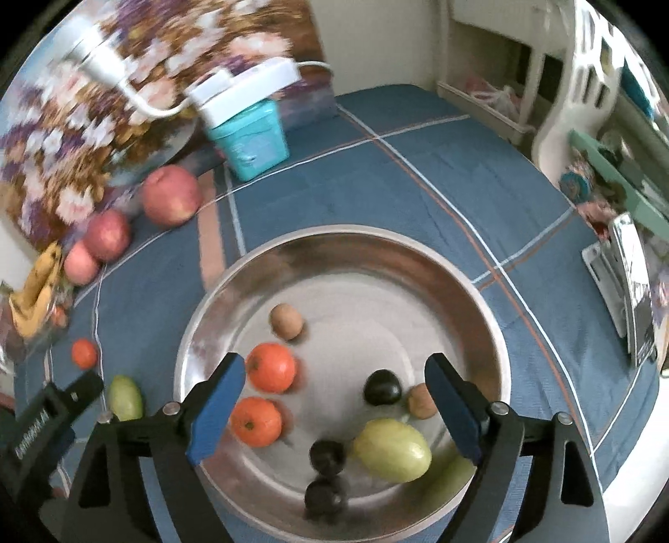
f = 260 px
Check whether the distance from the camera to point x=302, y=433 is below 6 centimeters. no
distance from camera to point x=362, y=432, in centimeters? About 13.2 centimeters from the camera.
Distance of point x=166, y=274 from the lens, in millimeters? 232 millimeters, roughly.
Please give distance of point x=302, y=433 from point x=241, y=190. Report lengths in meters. approx 0.256 meters
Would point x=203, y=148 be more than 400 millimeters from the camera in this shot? no
